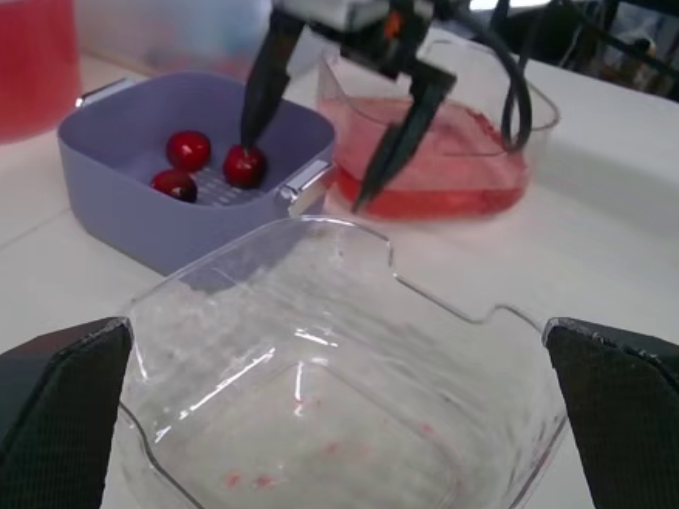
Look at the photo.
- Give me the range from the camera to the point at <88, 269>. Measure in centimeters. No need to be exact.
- The camera is 35 cm from the point at <88, 269>.
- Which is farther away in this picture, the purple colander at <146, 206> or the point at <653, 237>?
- I'd go with the point at <653, 237>.
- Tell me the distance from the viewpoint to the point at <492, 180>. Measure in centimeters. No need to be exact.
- Its depth is about 42 cm.
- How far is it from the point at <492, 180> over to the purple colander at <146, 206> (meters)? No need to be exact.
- Around 0.23 m, point to point.
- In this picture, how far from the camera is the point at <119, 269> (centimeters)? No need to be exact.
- Close to 35 cm.
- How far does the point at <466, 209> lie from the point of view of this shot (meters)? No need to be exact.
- The camera is 0.43 m from the point at <466, 209>.
